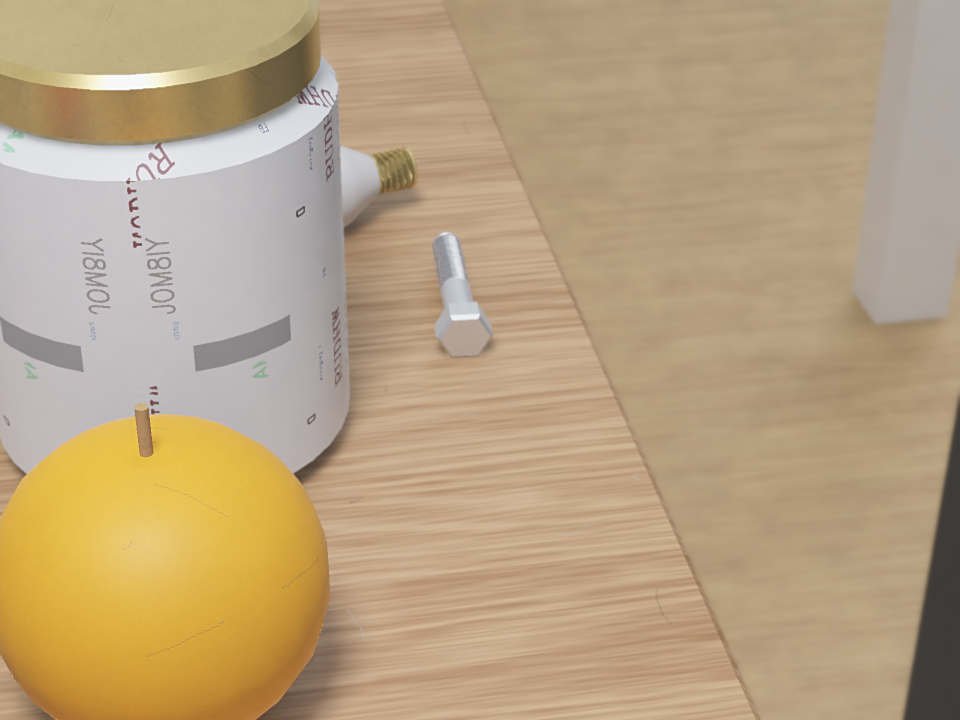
[request] is the bolt at (x=459, y=311) further away than 42 in from cam
[reply] No
[request] Camera-to-point (x=879, y=179) range (inches)?
[reply] 84.2 in
[request] Depth to point (x=507, y=11), please. Measure in inches.
[reply] 117.2 in
[request] Give an estimate of the distance between the bolt at (x=459, y=311) and the jar at (x=170, y=221). Measure in inches.
[reply] 4.4 in
[request] What distance is point (x=797, y=528) from the camera at (inches)?
[reply] 73.9 in
[request] Guess how far the jar at (x=170, y=221) is from the lens. Measure in inches.
[reply] 14.8 in
[request] Would you say point (x=103, y=283) lies more than 20 in from where the camera is?
[reply] No
